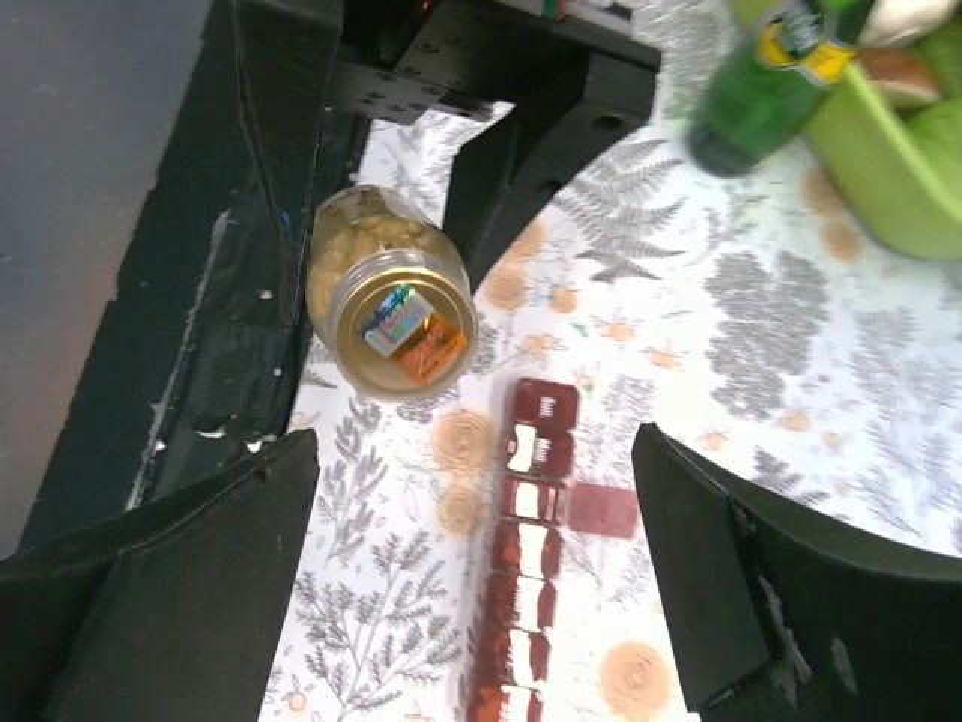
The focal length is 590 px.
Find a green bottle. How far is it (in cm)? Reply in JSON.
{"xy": [776, 78], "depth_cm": 33.7}
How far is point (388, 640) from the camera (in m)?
0.339
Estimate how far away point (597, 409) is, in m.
0.381
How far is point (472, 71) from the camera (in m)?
0.164
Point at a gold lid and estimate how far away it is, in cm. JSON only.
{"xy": [372, 375], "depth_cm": 15.7}
